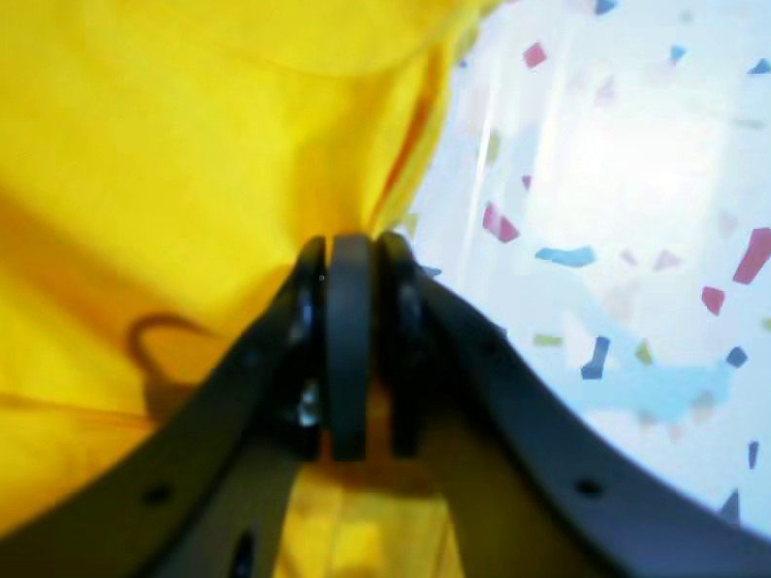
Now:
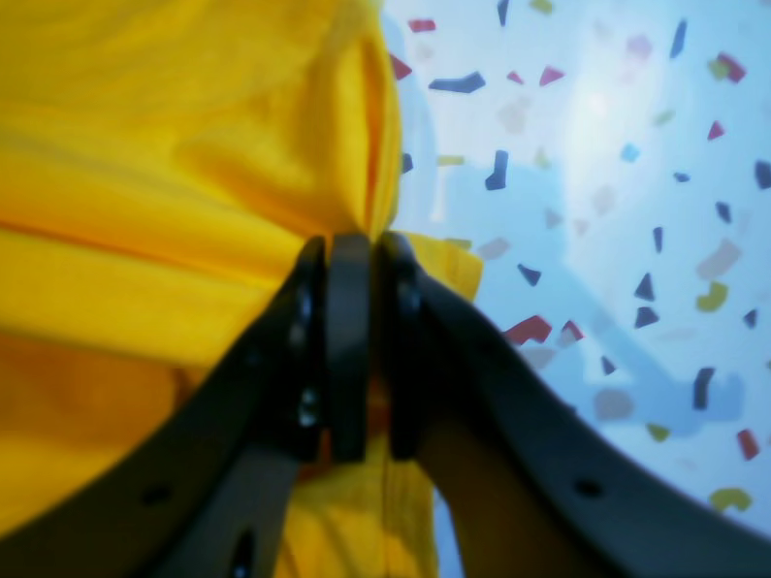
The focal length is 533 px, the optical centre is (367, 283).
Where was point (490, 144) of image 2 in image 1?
[596, 329]
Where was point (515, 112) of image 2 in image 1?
[627, 298]
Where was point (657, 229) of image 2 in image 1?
[752, 442]
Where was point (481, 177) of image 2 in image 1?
[582, 364]
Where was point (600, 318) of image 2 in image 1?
hidden
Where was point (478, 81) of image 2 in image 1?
[593, 258]
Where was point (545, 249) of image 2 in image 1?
[637, 450]
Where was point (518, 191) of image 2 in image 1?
[618, 384]
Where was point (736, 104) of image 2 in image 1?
out of view
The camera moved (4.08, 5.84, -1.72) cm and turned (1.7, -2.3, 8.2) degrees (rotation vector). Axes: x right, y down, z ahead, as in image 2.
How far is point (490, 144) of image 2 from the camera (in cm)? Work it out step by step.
In image 1: (596, 329)
Lens distortion: small
Corrected for the turn = (596, 329) rotated by (-1.7, 2.3, -8.2) degrees = (628, 311)
Parallax in y = 311 - 144 = 167 px
Pixels from centre = 311 - 283 = 28 px
Depth = (focal length × move down - pixels from centre × move ahead) / parallax = (533 × 5.84 - 28 × (-1.72)) / 167 = (3112.72 - (-48.16)) / 167 = 3160.88 / 167 = 18.9 cm
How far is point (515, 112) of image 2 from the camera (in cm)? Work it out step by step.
In image 1: (627, 298)
Lens distortion: small
Corrected for the turn = (627, 298) rotated by (-1.7, 2.3, -8.2) degrees = (655, 275)
Parallax in y = 275 - 112 = 163 px
Pixels from centre = 275 - 283 = -8 px
Depth = (focal length × move down - pixels from centre × move ahead) / parallax = (533 × 5.84 - (-8) × (-1.72)) / 163 = (3112.72 - 13.76) / 163 = 3098.96 / 163 = 19.0 cm
